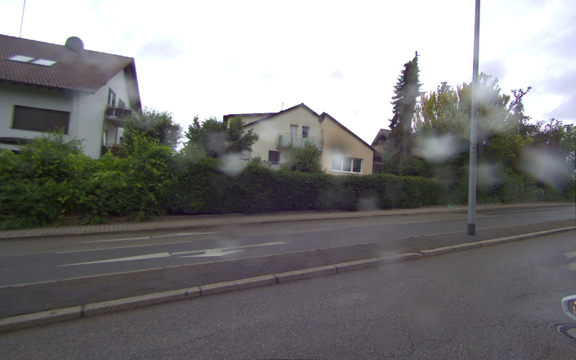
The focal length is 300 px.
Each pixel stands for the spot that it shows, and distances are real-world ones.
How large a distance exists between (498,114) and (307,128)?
1812 centimetres

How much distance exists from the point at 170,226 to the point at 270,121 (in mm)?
19495

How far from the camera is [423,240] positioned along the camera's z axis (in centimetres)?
756

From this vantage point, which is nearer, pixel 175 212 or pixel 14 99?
pixel 175 212

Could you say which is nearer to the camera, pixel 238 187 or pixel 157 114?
pixel 238 187

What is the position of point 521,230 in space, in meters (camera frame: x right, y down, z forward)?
(7.37, 1.48, 9.41)

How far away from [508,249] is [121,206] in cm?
1317

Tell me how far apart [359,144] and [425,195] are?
9037 millimetres

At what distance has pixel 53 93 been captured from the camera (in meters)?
18.1

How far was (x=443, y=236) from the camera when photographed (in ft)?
26.8

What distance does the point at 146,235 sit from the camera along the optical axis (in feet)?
41.2

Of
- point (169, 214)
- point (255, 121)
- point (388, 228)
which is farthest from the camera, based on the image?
point (255, 121)

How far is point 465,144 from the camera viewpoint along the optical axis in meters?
9.26

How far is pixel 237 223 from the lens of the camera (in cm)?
1222

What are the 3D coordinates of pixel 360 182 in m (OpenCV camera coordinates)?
(4.47, 0.04, 18.82)

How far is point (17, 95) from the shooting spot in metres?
17.6

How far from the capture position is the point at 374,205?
1981cm

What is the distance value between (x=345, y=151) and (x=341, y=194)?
11.9 metres

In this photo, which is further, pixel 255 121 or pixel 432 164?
pixel 255 121

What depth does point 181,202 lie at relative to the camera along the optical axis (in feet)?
43.4

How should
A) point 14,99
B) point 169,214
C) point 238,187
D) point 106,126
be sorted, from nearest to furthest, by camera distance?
point 169,214
point 238,187
point 14,99
point 106,126

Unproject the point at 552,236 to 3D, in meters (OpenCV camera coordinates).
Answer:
(7.99, 1.58, 9.01)

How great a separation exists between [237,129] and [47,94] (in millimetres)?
12295
